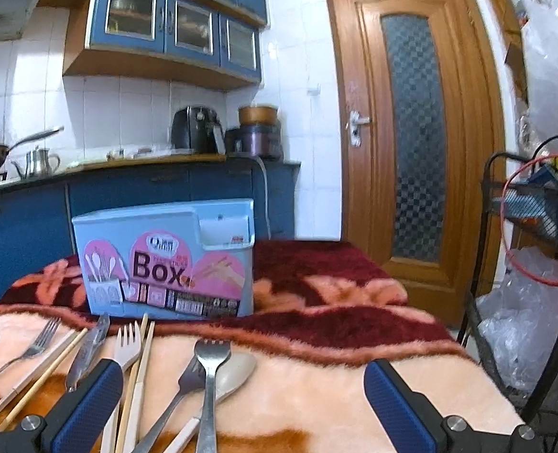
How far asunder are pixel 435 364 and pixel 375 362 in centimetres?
13.1

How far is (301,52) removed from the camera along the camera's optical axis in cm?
151.1

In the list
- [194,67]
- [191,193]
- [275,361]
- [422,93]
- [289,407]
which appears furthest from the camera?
[194,67]

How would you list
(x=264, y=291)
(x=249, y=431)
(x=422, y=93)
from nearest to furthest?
(x=249, y=431)
(x=264, y=291)
(x=422, y=93)

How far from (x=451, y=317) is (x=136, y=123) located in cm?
187.3

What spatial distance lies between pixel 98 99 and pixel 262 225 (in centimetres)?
104.3

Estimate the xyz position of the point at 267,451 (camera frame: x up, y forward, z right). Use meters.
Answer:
(-0.112, 0.115, -0.003)

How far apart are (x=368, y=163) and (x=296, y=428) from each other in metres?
1.38

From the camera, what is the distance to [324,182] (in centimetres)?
160.2

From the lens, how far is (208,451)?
0.354ft

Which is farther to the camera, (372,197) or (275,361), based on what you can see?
(372,197)

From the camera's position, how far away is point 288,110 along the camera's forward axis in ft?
5.37

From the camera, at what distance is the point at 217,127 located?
1.32 meters

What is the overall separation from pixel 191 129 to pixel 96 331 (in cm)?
121.8

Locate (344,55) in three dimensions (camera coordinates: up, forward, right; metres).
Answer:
(0.896, 1.309, 0.358)

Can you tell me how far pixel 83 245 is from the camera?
0.25 meters

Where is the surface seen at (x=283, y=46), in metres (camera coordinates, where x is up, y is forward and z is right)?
(1.112, 1.557, 0.065)

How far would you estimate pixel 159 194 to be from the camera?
93.9 centimetres

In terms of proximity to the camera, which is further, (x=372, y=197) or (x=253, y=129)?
(x=253, y=129)

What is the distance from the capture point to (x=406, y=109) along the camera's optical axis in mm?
1248

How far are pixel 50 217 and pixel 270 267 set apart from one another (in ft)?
2.11

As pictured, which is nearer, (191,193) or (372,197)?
(191,193)

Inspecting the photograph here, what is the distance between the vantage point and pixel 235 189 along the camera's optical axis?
126.4 centimetres
